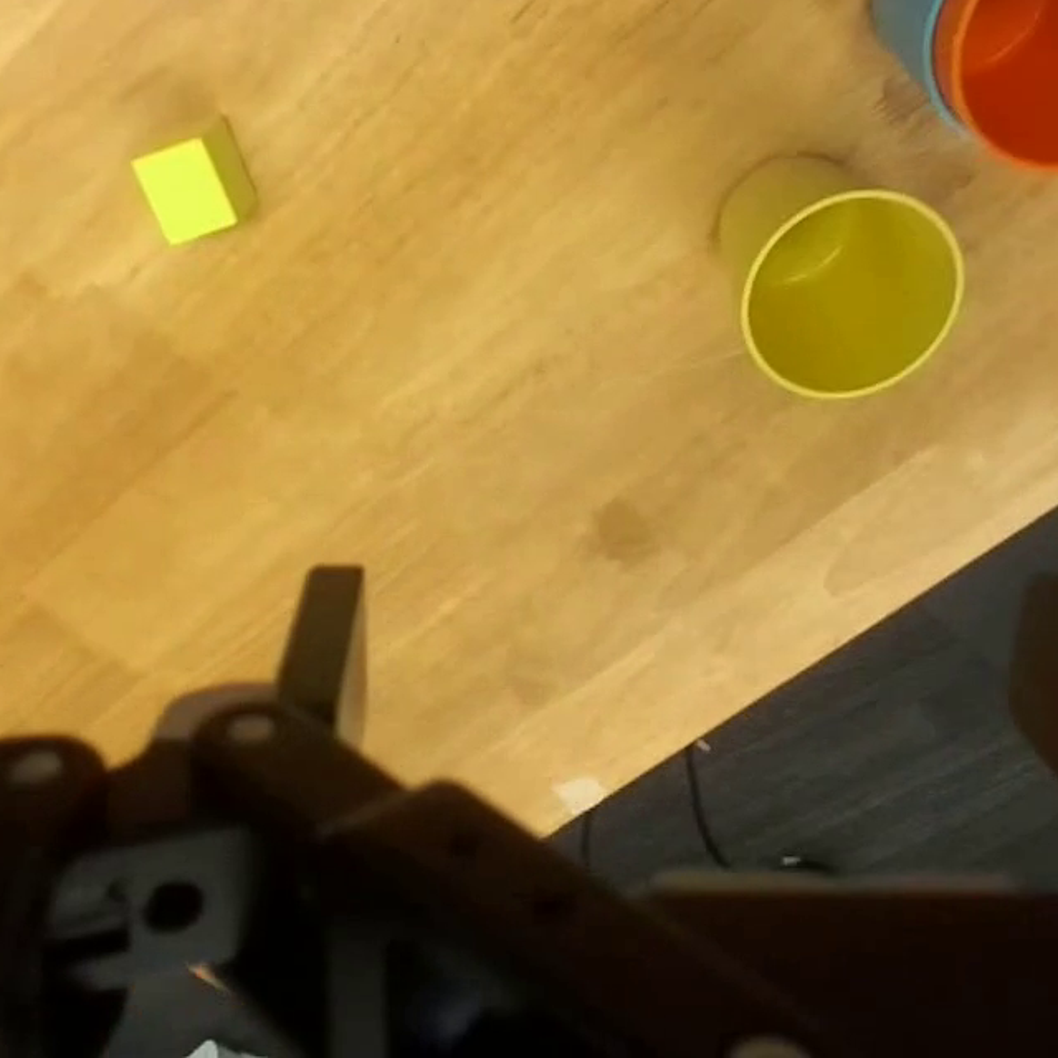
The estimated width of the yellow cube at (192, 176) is 3.8cm.
